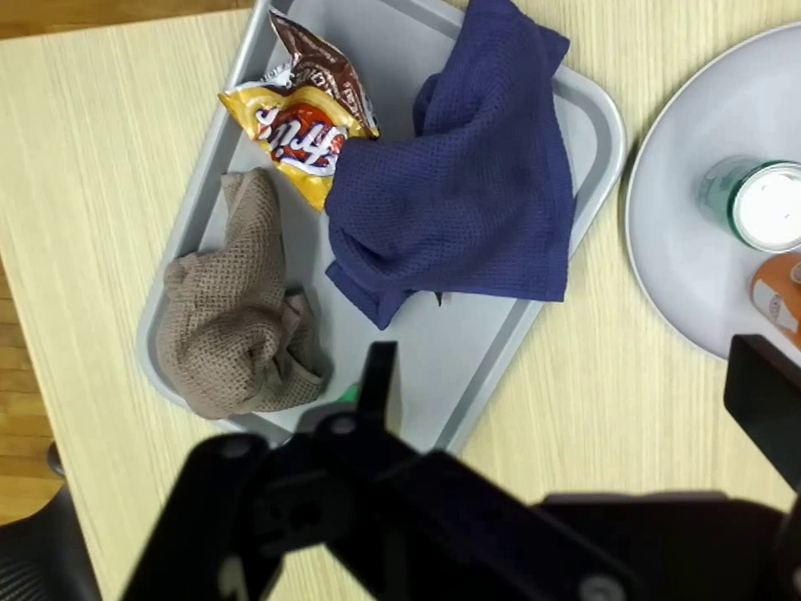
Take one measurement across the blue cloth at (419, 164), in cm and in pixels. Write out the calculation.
Physical size ≈ 17.5 cm
Endpoints: (337, 168), (567, 159)
Apparent size = √((567 − 337)² + (168 − 159)²) = 230 px
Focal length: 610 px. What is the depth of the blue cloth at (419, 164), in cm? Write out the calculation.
Depth = focal length × physical size ÷ apparent size = 610 × 17.5 ÷ 230 = 46.4 cm
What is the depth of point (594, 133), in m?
0.470
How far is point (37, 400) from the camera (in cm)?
148.6
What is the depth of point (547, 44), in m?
0.436
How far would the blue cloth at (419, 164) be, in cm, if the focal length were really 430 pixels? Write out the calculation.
Depth = focal length × physical size ÷ apparent size = 430 × 17.5 ÷ 230 = 32.7 cm
